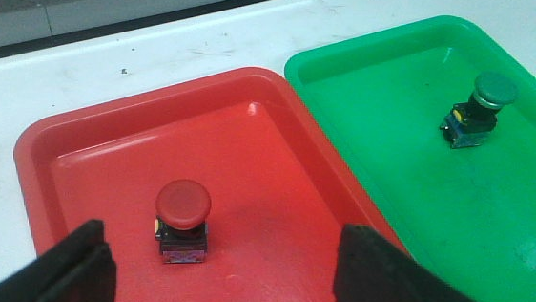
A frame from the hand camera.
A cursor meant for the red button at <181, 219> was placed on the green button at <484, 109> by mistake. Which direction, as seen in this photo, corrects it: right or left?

left

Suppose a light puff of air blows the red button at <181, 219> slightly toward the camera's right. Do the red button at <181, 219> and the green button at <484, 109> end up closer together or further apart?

closer together

